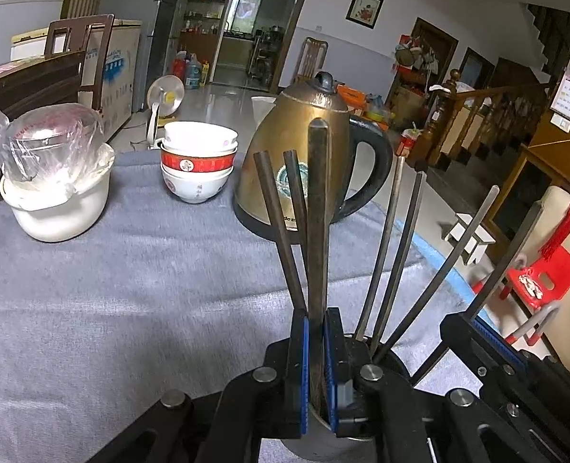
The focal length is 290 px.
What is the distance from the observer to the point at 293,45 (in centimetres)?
376.6

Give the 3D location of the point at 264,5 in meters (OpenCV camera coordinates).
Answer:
(-0.407, -3.446, 3.500)

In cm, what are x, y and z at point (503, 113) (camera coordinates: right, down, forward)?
(251.0, -142.5, 251.8)

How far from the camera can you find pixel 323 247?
9.4 cm

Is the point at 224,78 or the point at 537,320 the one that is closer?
the point at 537,320

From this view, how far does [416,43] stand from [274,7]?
2.39 meters

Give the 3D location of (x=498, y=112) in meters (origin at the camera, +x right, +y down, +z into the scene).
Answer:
(2.414, -1.417, 2.503)

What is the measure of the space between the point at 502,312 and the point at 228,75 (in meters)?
4.71

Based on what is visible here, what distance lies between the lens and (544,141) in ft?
4.47

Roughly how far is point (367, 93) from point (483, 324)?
4944 mm

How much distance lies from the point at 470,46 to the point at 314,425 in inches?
239.57

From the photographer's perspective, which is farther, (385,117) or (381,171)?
(385,117)

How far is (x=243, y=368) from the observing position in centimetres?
25.7

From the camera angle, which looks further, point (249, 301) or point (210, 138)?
point (210, 138)

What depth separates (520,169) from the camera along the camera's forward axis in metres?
1.59

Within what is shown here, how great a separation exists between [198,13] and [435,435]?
15.566ft

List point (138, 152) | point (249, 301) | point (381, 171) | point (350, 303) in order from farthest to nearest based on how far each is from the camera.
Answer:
point (138, 152)
point (381, 171)
point (350, 303)
point (249, 301)

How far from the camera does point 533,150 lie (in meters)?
1.46

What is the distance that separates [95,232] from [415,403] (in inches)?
16.16

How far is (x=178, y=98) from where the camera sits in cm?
216.6

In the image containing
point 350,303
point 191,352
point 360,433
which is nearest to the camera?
point 360,433

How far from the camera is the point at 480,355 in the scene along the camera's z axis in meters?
0.11

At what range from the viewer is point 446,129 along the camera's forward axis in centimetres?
260.8
